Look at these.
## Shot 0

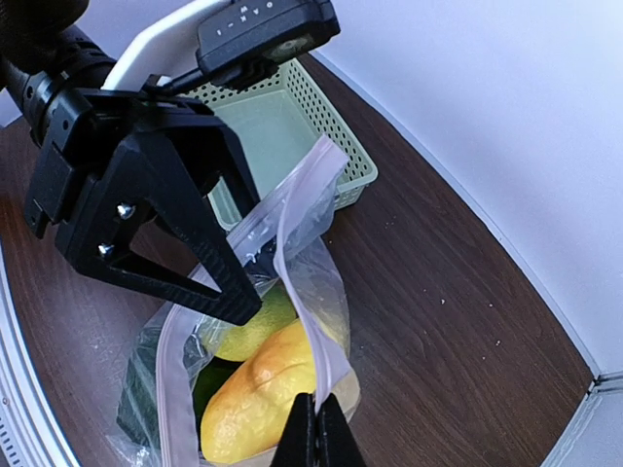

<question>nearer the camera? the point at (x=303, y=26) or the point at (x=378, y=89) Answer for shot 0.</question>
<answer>the point at (x=303, y=26)</answer>
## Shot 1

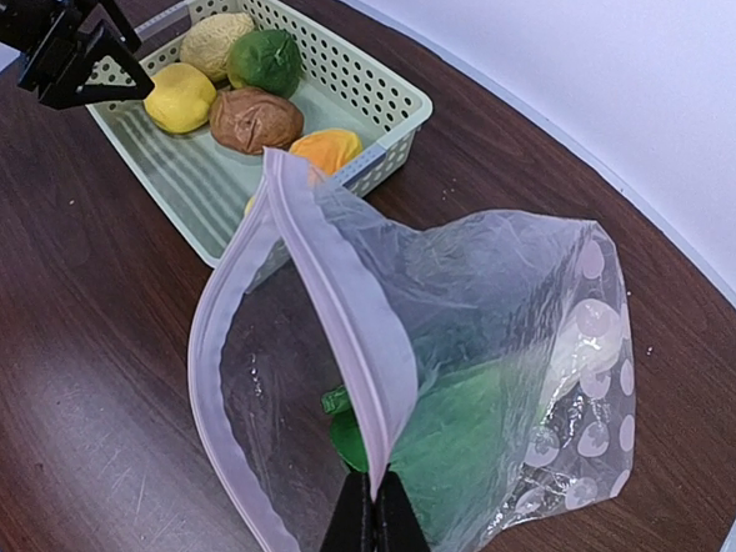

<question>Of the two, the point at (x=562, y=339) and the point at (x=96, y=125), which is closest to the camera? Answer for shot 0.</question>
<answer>the point at (x=96, y=125)</answer>
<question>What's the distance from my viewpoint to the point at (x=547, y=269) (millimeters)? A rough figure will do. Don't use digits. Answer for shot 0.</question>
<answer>four hundred seventy-one millimetres</answer>
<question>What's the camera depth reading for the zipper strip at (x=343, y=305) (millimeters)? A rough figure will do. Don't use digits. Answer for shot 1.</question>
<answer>ninety millimetres</answer>
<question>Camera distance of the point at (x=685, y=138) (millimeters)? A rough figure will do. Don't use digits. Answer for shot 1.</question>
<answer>three hundred twenty millimetres</answer>
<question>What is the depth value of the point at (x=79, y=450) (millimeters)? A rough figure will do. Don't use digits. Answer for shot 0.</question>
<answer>two hundred eighty millimetres</answer>
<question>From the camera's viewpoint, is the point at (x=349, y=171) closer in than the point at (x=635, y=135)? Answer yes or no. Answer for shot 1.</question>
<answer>yes</answer>
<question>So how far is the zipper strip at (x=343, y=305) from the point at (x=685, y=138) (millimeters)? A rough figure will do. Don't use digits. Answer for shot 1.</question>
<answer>four hundred seventeen millimetres</answer>
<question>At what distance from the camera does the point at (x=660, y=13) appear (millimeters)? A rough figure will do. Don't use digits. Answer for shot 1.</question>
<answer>two hundred fifty-seven millimetres</answer>
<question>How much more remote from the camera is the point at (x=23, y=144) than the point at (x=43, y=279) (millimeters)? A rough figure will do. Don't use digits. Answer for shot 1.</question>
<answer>fifty-six millimetres</answer>
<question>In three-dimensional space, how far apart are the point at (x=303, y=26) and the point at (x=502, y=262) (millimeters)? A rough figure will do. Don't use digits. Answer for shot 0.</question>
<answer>five hundred eight millimetres</answer>
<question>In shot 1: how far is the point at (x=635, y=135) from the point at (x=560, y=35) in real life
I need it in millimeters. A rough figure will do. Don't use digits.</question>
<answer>one hundred thirty millimetres</answer>
